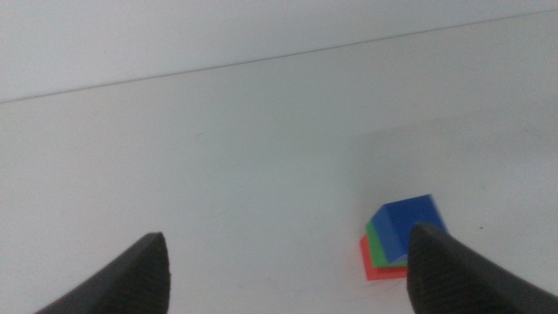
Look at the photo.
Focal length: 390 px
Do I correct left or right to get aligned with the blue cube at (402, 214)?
Should be right.
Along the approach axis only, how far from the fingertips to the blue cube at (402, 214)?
Approx. 0.240 m.
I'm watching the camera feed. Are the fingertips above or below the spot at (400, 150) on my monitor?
The fingertips appear below the spot at (400, 150) in the camera image.
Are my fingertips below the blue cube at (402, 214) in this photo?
Yes.
